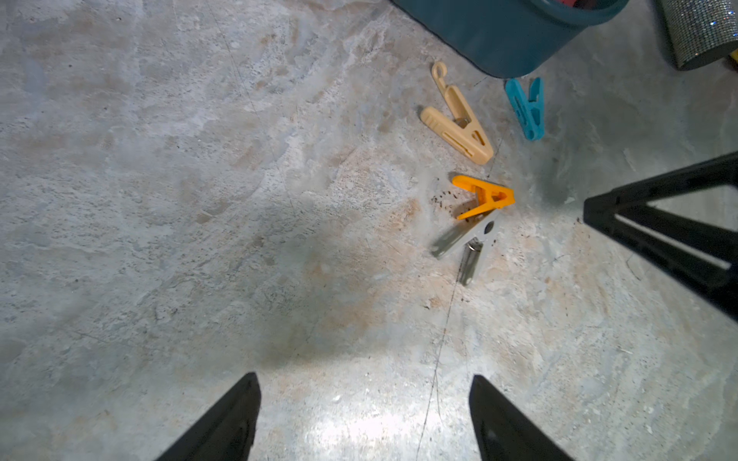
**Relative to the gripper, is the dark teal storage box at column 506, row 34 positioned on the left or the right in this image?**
Right

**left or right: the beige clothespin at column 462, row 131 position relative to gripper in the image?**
Right

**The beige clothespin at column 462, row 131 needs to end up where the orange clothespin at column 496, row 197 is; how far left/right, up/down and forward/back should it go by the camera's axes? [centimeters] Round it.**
Right by 3 centimetres, down by 4 centimetres and forward by 1 centimetre

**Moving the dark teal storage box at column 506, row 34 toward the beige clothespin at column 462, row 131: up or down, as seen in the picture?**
Down

